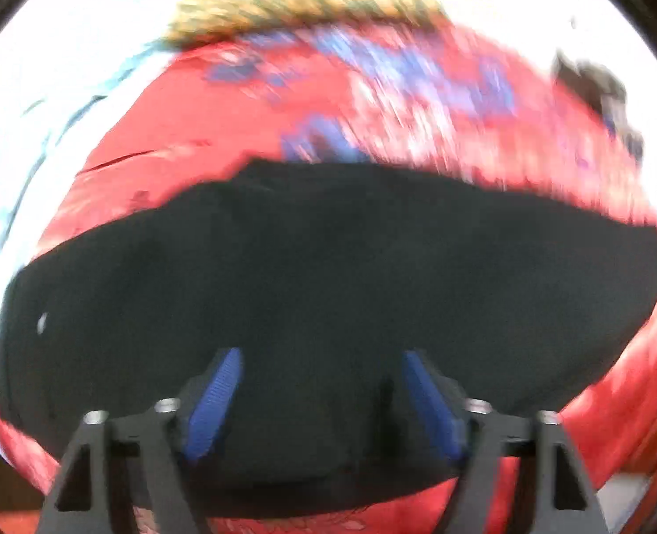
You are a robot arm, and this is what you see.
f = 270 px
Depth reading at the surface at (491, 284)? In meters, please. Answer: Close to 0.160 m.
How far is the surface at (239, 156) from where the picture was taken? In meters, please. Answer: About 0.264 m.
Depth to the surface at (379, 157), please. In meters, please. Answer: It's roughly 0.258 m from the lens.
